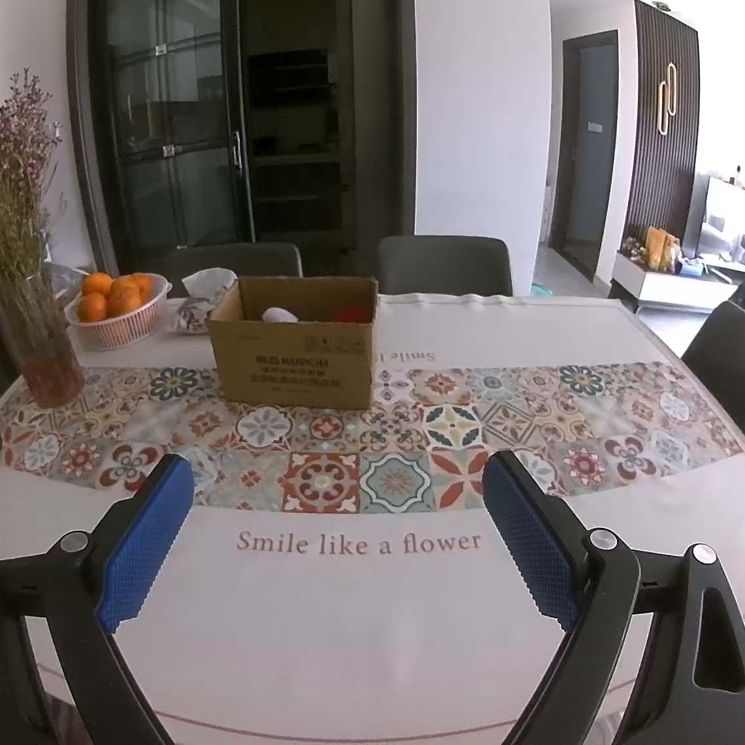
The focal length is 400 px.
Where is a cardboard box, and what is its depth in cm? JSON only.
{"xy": [317, 363], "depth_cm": 56.0}
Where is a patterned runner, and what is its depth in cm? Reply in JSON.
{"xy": [585, 427], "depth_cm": 53.5}
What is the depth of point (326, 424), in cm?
58.0
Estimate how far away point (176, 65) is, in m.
1.380
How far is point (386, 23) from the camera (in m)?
1.362
